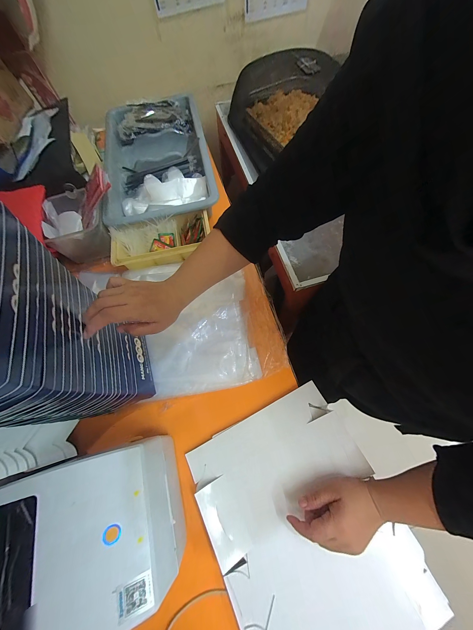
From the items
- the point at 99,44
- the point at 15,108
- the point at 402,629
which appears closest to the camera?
the point at 402,629

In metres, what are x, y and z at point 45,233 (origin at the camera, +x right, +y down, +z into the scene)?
(-0.433, -0.185, 0.494)

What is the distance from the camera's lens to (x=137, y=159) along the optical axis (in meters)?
0.619

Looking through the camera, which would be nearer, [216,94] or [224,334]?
[224,334]

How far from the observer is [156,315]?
326mm

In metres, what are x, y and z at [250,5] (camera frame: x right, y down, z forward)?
(0.045, -0.974, 0.686)

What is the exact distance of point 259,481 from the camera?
381 mm

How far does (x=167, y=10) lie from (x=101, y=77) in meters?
0.326

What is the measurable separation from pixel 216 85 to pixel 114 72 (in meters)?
0.348

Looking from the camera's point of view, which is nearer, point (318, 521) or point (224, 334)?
point (318, 521)

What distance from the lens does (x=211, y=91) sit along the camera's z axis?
0.824 m

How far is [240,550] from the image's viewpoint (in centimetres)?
33.9

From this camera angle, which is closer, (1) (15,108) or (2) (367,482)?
(2) (367,482)

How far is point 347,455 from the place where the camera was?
37.1cm

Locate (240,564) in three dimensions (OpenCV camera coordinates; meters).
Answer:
(0.006, 0.385, 0.336)

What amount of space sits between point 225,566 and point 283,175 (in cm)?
59.1

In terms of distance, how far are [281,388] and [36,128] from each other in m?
0.888

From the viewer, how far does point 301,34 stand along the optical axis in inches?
29.92

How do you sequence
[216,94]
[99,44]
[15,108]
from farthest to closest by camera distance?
1. [216,94]
2. [99,44]
3. [15,108]

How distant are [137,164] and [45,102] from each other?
0.352 metres

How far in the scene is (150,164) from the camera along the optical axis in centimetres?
61.8

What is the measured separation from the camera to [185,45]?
715 millimetres

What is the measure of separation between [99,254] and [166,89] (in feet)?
2.673
